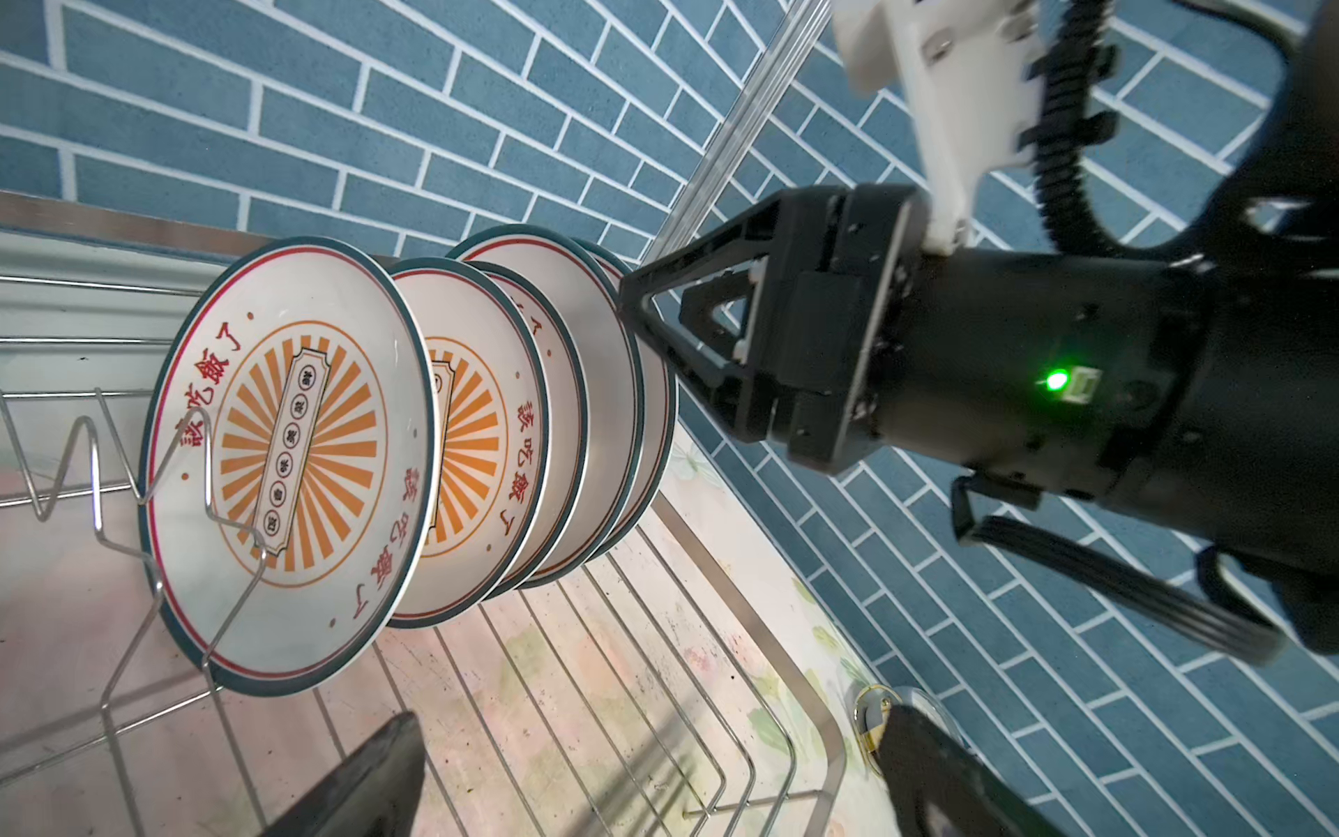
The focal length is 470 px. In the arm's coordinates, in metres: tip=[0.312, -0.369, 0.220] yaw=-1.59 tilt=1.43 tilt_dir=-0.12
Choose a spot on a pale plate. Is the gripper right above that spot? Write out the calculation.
Pale plate: pixel (490, 388)
Spot straight below the gripper: below the picture
Gap right in the picture ≈ -0.054 m
Gap up in the picture ≈ 0.167 m
Picture right, in the arm's axes = (cos(yaw), sin(yaw)) = (cos(-1.59), sin(-1.59)) = (-0.019, -1.000)
Picture up, in the arm's axes = (-sin(yaw), cos(yaw)) = (1.000, -0.019)
Move = gap right · picture right + gap up · picture up = -0.054 · (-0.019, -1.000) + 0.167 · (1.000, -0.019) = (0.168, 0.051) m
New position = tip + move = (0.312, -0.369) + (0.168, 0.051) = (0.480, -0.318) m
Length of the move = √(0.168² + 0.051²) = 0.176 m
Lined up (within 0.02 m)? 0.176 ≥ 0.02, so no
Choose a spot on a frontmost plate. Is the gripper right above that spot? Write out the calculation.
Frontmost plate: pixel (300, 356)
Spot straight below the gripper: below the picture
Gap right in the picture ≈ -0.133 m
Gap up in the picture ≈ 0.159 m
Picture right, in the arm's axes = (cos(yaw), sin(yaw)) = (cos(-1.59), sin(-1.59)) = (-0.019, -1.000)
Picture up, in the arm's axes = (-sin(yaw), cos(yaw)) = (1.000, -0.019)
Move = gap right · picture right + gap up · picture up = -0.133 · (-0.019, -1.000) + 0.159 · (1.000, -0.019) = (0.162, 0.130) m
New position = tip + move = (0.312, -0.369) + (0.162, 0.130) = (0.474, -0.239) m
Length of the move = √(0.162² + 0.130²) = 0.208 m
Lined up (within 0.02 m)? 0.208 ≥ 0.02, so no
